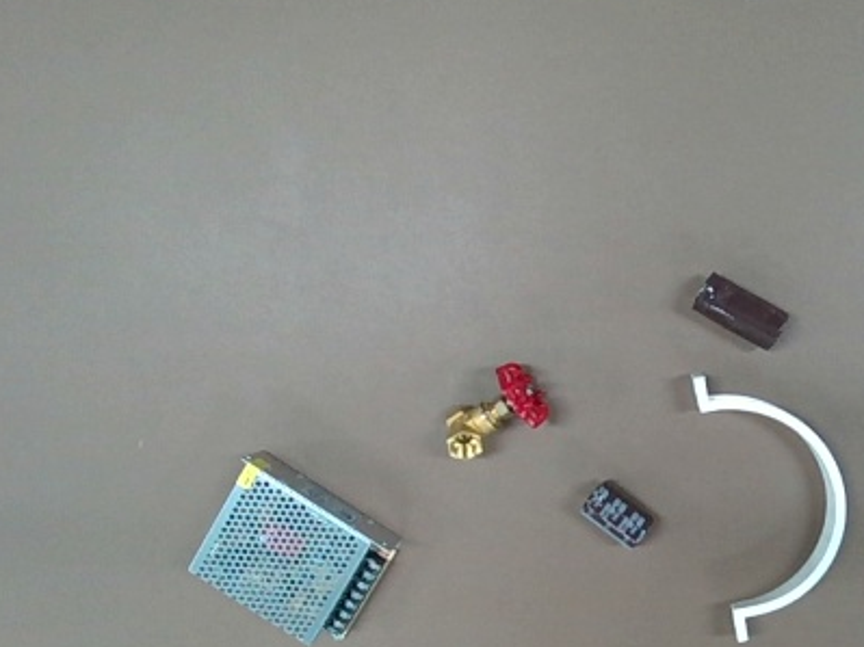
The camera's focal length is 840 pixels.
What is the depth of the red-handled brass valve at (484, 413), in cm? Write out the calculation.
True span ≈ 7.4 cm
Endpoints: (448, 432), (537, 387)
Span in pixels = √((537 - 448)² + (432 - 387)²) = 100 px
Distance = focal length · true span / span in pixels = 840 · 7.4 / 100 = 62.2 cm
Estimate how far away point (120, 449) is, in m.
0.66
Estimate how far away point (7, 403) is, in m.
0.67
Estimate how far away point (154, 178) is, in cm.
63.0
